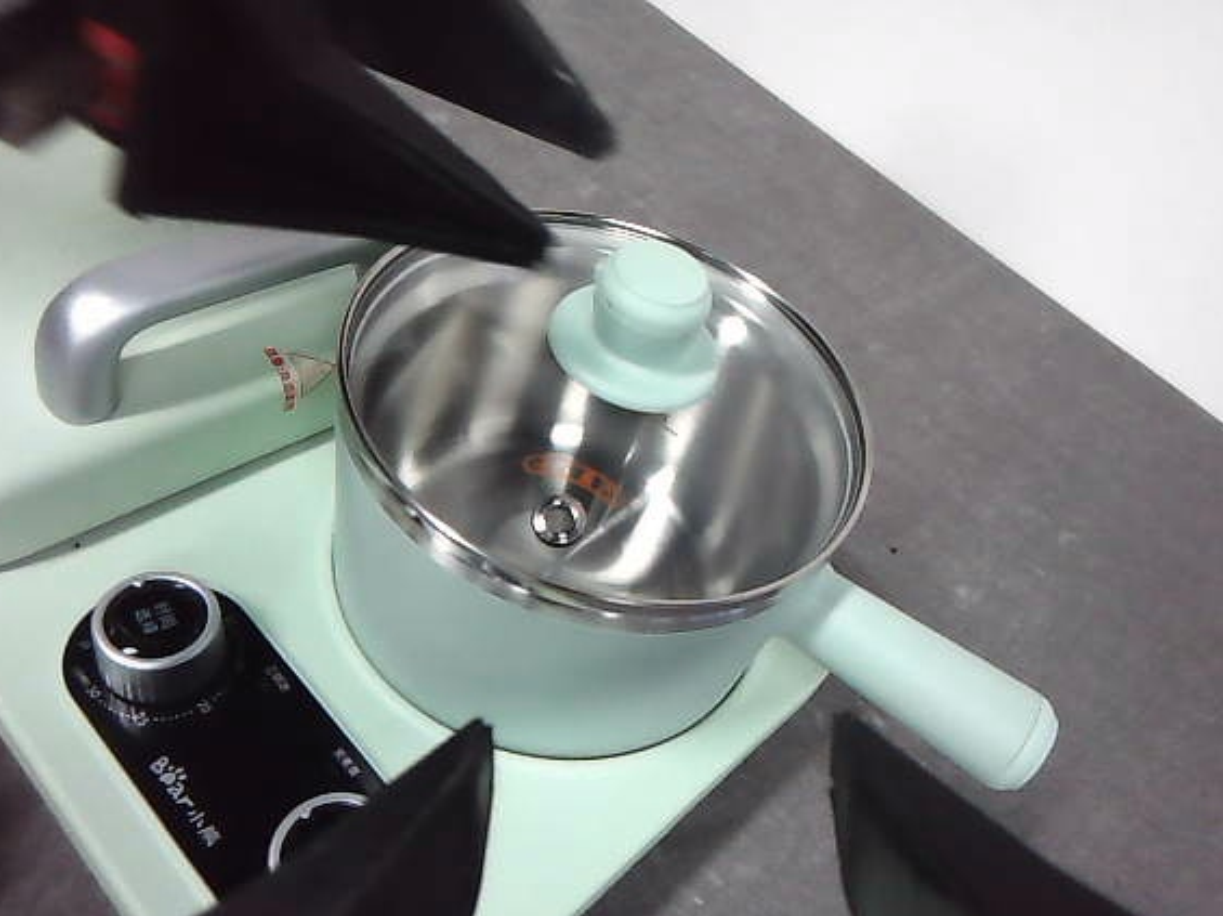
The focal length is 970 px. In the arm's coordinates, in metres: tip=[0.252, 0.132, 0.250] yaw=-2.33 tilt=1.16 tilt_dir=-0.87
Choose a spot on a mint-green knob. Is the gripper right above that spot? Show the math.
Mint-green knob: at (630, 336)
Spot straight below the gripper: below the picture
Gap right in the picture: about 0.002 m
Gap up in the picture: about 0.152 m
Picture right, in the arm's axes = (cos(yaw), sin(yaw)) = (cos(-2.33), sin(-2.33)) = (-0.688, -0.725)
Picture up, in the arm's axes = (-sin(yaw), cos(yaw)) = (0.725, -0.688)
Move = gap right * picture right + gap up * picture up = 0.002 * (-0.688, -0.725) + 0.152 * (0.725, -0.688) = (0.109, -0.106) m
Target = tip + move = (0.252, 0.132) + (0.109, -0.106) = (0.361, 0.026) m
Length of the move = sqrt(0.109^2 + (-0.106)^2) = 0.152 m
Lined up (within 0.02 m)? 0.152 >= 0.02, so no
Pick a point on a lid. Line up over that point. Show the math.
Lid: at (496, 380)
Spot straight below the gripper: below the picture
Gap right in the picture: about -0.031 m
Gap up in the picture: about 0.177 m
Picture right, in the arm's axes = (cos(yaw), sin(yaw)) = (cos(-2.33), sin(-2.33)) = (-0.688, -0.725)
Picture up, in the arm's axes = (-sin(yaw), cos(yaw)) = (0.725, -0.688)
Move = gap right * picture right + gap up * picture up = -0.031 * (-0.688, -0.725) + 0.177 * (0.725, -0.688) = (0.150, -0.099) m
Target = tip + move = (0.252, 0.132) + (0.150, -0.099) = (0.402, 0.033) m
Length of the move = sqrt(0.150^2 + (-0.099)^2) = 0.180 m
Lined up before moving (within 0.02 m)? 0.180 >= 0.02, so no
